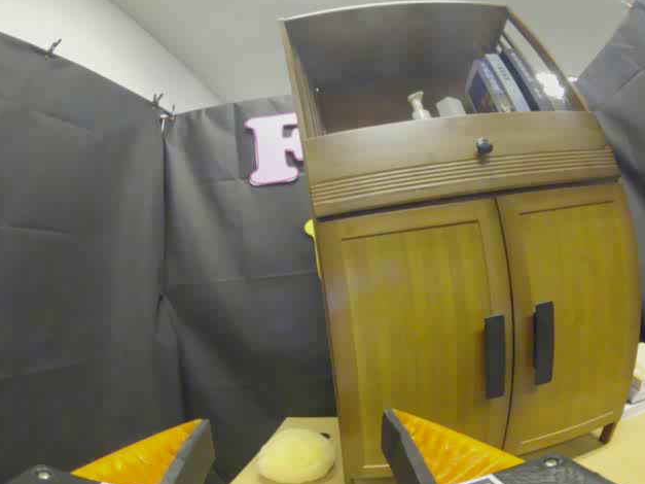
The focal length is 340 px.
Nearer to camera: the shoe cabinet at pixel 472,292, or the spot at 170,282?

The shoe cabinet at pixel 472,292

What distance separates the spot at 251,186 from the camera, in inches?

43.9 inches

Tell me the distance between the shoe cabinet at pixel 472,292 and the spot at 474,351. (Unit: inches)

3.6 inches

